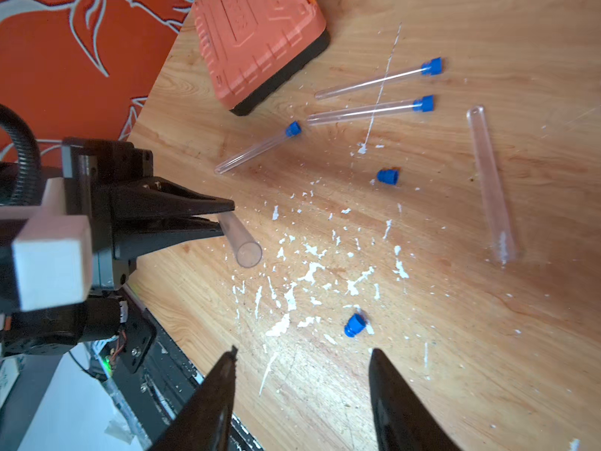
### Tell me the distance from the viewpoint to the loose stopper located at (354, 325). (Unit: cm)
Approximately 26.1 centimeters.

### Based on this photo, what's the distance between the loose stopper located at (354, 325) and point (425, 97) (cm)?
Approximately 24.7 centimeters.

### Depth reading at point (425, 97) (cm)?
Approximately 28.2 centimeters.

### Which would the camera see as farther away: point (117, 150) or point (26, 118)?
Point (26, 118).

